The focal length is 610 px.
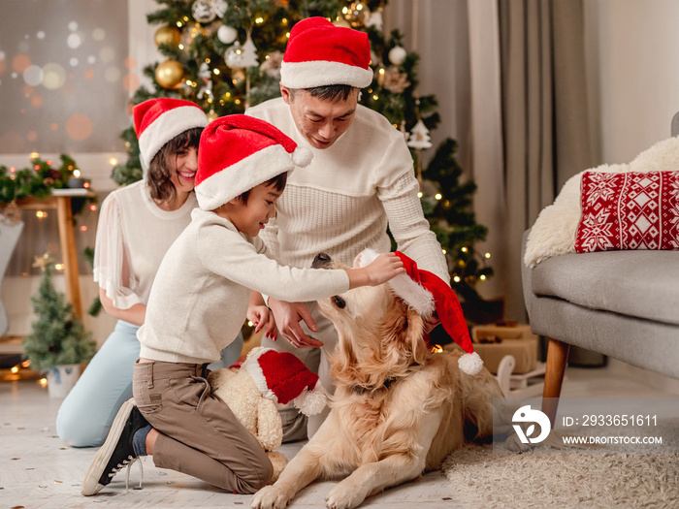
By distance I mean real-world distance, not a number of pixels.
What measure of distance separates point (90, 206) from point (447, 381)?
2.60 meters

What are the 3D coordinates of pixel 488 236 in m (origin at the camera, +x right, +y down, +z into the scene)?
(0.87, -0.11, 3.58)

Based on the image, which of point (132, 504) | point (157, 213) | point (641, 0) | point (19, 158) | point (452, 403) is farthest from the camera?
point (19, 158)

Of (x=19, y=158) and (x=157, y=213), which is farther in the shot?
(x=19, y=158)

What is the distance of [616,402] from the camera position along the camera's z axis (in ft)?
8.01

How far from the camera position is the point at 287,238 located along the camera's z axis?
6.53 ft

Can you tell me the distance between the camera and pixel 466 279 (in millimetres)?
3084

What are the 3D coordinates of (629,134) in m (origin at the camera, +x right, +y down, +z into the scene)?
(1.46, -0.61, 3.07)

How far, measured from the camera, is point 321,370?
2010mm

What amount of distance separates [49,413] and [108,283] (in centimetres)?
84

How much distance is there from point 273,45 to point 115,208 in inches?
51.8

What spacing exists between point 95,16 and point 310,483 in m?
3.08

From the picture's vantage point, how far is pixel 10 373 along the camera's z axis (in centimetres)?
326

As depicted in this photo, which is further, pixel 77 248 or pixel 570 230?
pixel 77 248

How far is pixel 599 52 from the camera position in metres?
3.38

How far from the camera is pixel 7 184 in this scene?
9.89ft

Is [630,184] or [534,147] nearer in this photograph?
[630,184]

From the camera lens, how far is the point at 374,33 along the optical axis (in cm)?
289

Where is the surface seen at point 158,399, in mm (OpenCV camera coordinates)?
(-446, 359, 1502)

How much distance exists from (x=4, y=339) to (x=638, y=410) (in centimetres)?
310

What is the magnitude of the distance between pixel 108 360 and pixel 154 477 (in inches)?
20.9

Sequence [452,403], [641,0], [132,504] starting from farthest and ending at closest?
1. [641,0]
2. [452,403]
3. [132,504]

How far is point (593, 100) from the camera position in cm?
344
